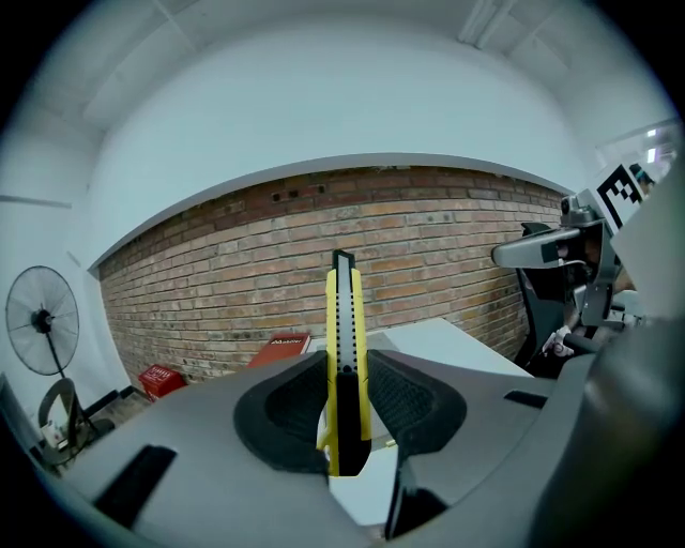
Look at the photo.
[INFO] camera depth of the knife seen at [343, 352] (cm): 10.1
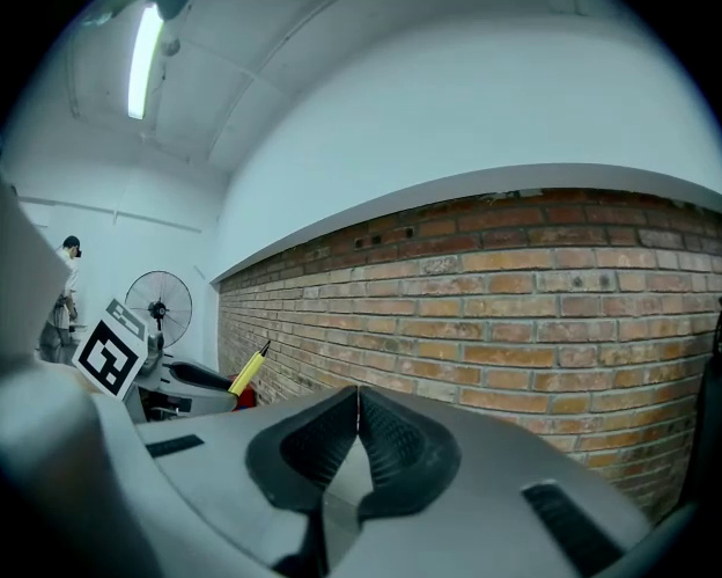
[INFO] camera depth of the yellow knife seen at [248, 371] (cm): 19.7
